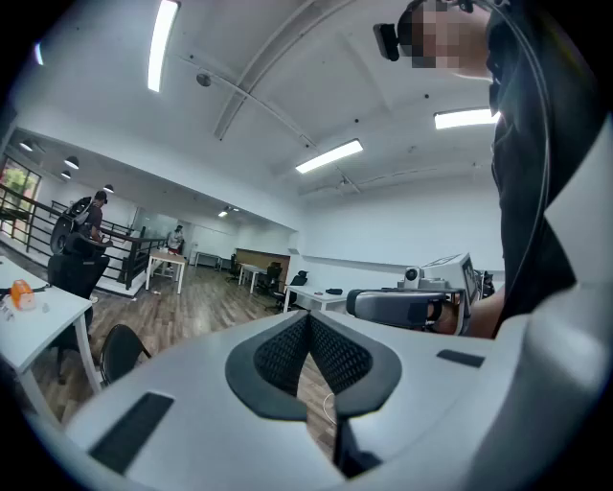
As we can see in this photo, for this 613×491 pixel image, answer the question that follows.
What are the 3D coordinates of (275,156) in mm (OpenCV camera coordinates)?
(-690, -1873, 2895)

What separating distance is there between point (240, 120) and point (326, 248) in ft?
10.613

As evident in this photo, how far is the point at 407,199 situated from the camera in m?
2.474

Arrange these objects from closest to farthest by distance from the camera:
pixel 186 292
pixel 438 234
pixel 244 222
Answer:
1. pixel 438 234
2. pixel 186 292
3. pixel 244 222

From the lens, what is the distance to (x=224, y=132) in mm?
2147

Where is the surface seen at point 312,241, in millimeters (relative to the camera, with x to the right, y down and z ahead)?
(163, -10, 3871)

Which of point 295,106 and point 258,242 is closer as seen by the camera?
point 295,106

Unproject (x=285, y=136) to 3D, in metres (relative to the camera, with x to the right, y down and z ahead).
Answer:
(-0.382, -1.938, 2.318)

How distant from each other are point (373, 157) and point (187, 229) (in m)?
7.118

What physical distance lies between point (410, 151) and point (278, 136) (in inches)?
93.84

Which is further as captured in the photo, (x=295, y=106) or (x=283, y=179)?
(x=283, y=179)

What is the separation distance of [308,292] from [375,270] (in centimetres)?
139.3

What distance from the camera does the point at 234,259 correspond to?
5.645 metres

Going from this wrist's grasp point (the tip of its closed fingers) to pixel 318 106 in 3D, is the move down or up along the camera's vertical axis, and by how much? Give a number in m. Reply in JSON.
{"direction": "up", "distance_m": 2.019}

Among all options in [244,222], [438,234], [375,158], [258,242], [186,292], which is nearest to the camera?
[438,234]

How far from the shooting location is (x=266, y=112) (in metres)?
1.833

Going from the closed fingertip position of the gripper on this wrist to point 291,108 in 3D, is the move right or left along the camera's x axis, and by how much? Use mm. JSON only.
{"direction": "left", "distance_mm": 235}

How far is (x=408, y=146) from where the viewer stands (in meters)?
1.858

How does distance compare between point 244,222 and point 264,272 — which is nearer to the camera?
point 264,272

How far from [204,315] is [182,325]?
0.540 m

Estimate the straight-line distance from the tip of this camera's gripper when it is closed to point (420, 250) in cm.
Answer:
287.8

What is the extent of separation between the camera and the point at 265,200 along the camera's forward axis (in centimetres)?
334.0

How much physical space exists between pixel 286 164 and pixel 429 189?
3.056 metres

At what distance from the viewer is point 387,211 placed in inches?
106.77

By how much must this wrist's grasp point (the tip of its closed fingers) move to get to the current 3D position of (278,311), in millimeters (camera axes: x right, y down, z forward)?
(-665, 1561, 3015)

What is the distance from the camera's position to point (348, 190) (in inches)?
129.88

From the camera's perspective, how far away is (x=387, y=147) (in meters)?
2.035
